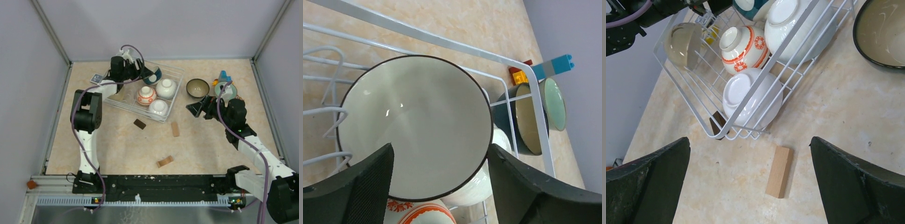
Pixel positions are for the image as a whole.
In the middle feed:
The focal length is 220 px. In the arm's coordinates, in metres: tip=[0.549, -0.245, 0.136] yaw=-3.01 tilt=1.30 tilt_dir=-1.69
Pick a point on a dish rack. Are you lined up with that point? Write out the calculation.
Dish rack: at (425, 36)
Spot straight below the gripper: (371, 165)
Gap right in the picture ≈ -0.021 m, after correcting for the viewing angle (in raw pixels, the point is right of the landing spot)
Gap up in the picture ≈ 0.077 m
Picture right, in the arm's axes = (cos(yaw), sin(yaw)) = (cos(-3.01), sin(-3.01)) = (-0.991, -0.131)
Picture up, in the arm's axes = (-sin(yaw), cos(yaw)) = (0.131, -0.991)
Move = gap right · picture right + gap up · picture up = -0.021 · (-0.991, -0.131) + 0.077 · (0.131, -0.991) = (0.031, -0.074) m
Target = tip + move = (0.549, -0.245) + (0.031, -0.074) = (0.580, -0.319) m
Length of the move = √(0.031² + (-0.074)²) = 0.080 m
Lined up (within 0.02 m)? 0.080 ≥ 0.02, so no
